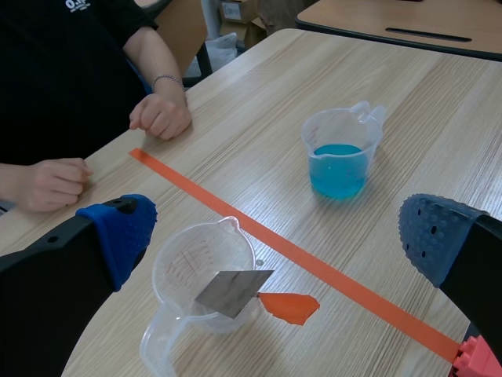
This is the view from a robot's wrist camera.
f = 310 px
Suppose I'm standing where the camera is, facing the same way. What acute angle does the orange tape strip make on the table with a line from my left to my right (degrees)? 41
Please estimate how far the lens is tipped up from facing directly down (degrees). 43
